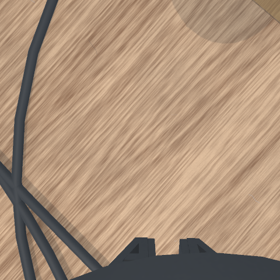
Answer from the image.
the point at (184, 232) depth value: 8.2 in
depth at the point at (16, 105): 8.6 in
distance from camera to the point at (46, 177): 8.5 in
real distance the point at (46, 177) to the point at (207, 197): 4.4 in
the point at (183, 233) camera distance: 8.2 in
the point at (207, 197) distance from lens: 8.3 in
